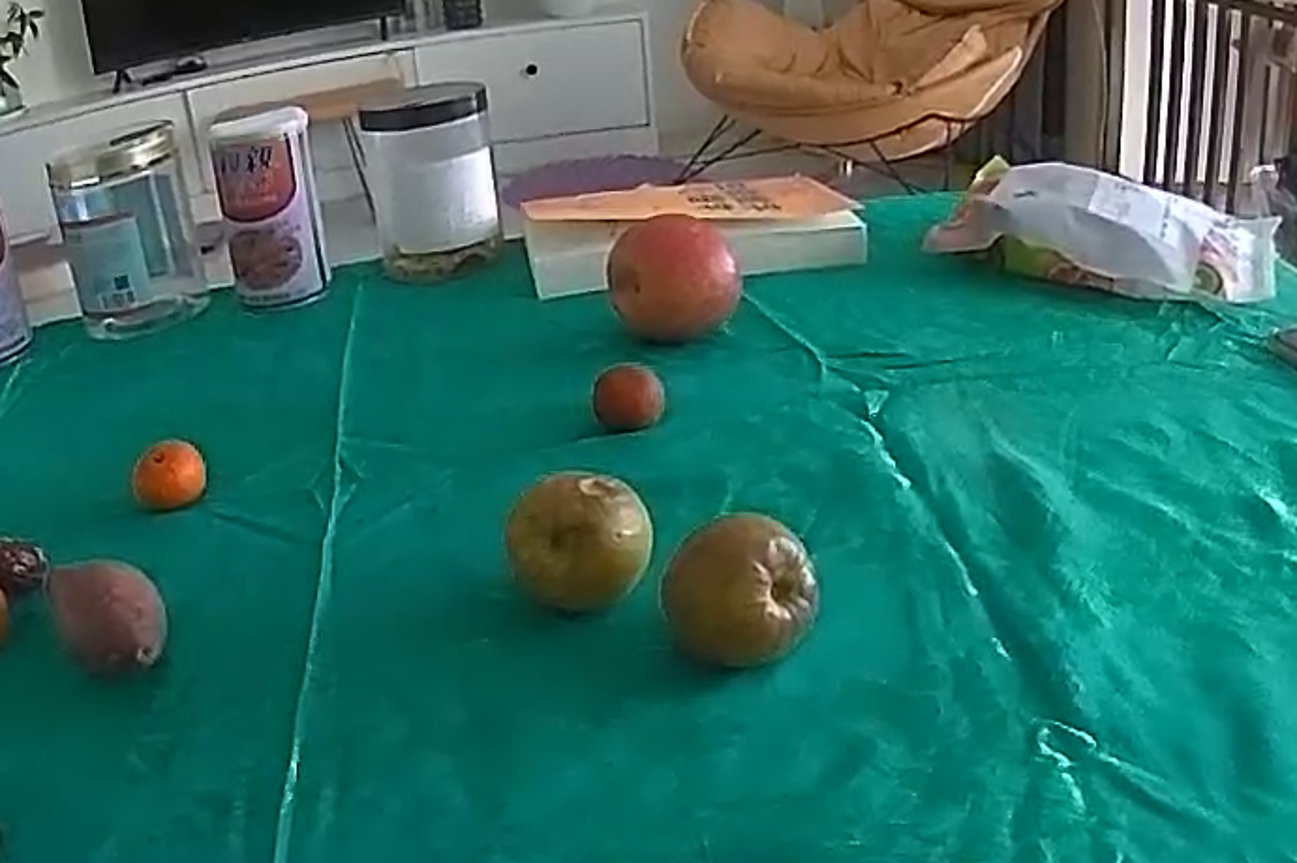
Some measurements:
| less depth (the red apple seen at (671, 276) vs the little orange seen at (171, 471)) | The little orange |
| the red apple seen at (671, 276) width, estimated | 2.6 in |
